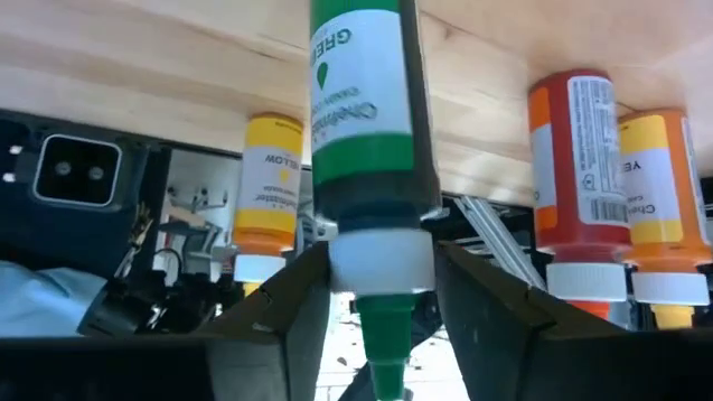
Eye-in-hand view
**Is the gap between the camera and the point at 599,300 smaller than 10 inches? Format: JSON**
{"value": true}

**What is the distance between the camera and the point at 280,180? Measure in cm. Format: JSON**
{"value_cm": 20.1}

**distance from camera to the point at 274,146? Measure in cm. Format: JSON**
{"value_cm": 20.2}

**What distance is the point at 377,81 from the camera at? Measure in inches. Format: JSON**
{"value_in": 3.8}

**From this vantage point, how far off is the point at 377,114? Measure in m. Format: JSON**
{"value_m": 0.094}

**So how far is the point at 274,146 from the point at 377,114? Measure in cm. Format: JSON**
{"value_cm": 11.9}

